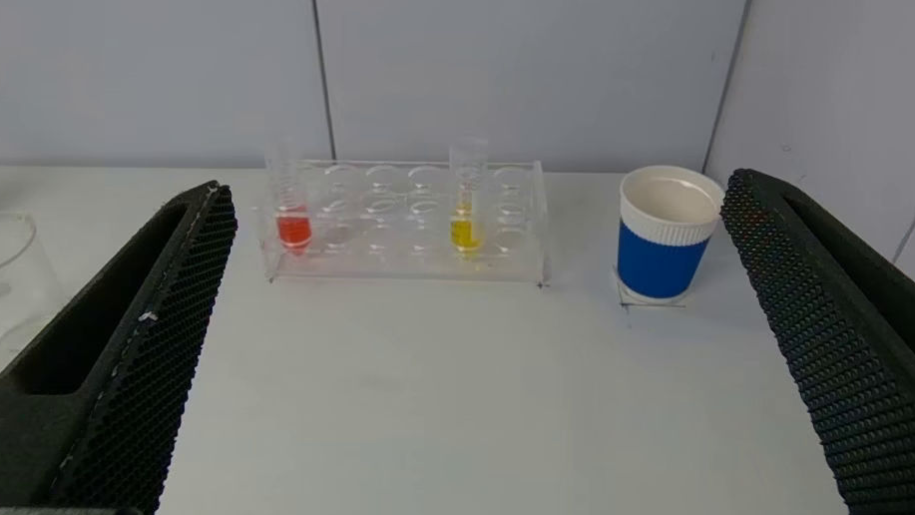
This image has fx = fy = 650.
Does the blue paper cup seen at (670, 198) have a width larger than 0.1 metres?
no

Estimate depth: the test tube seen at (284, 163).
0.574 metres

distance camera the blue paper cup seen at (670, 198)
0.506 metres

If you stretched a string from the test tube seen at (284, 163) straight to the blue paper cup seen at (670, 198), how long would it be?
0.324 metres

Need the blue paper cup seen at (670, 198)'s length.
0.107 metres

